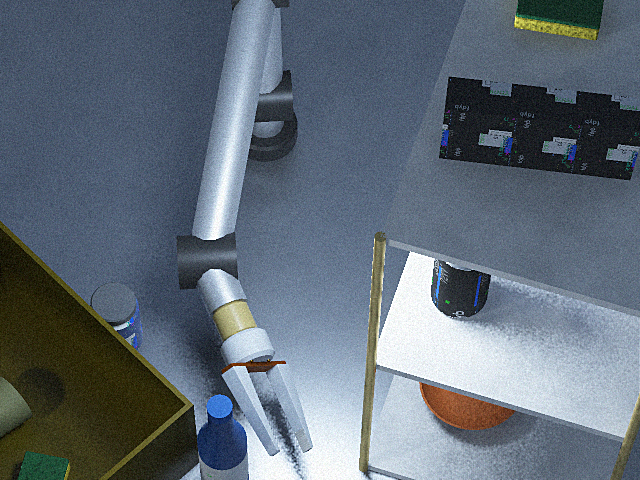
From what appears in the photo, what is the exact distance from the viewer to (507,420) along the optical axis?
255.0 cm

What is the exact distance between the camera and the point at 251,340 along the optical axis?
8.048 ft

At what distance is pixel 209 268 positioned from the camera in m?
2.489

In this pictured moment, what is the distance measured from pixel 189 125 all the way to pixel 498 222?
84.7 centimetres

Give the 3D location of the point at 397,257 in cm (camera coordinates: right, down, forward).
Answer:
(10.4, 2.4, 268.3)

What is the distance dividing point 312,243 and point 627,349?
0.560m

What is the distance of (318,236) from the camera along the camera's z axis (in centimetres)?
269.8

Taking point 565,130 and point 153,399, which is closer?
point 565,130

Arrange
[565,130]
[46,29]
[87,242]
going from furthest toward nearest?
[46,29] → [87,242] → [565,130]

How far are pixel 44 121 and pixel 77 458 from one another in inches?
20.42

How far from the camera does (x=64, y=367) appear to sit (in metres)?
2.592

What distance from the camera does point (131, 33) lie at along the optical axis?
286.4 cm

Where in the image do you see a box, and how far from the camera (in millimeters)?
(540,128), 2000 millimeters

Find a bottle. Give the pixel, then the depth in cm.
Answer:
[222,443], 235.9 cm

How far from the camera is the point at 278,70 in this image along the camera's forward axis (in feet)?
8.703

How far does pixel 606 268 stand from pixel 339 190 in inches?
30.63

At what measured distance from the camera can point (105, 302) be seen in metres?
2.524

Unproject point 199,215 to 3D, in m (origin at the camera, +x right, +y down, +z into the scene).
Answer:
(-0.152, -0.031, 2.514)

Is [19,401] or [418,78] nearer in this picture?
[19,401]
